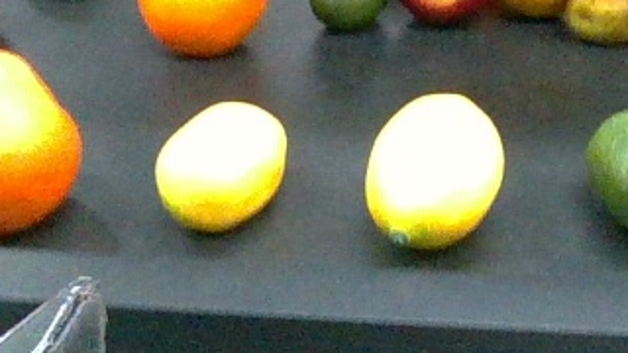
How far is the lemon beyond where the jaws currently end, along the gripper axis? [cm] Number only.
23.5
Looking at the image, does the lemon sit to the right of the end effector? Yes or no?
yes
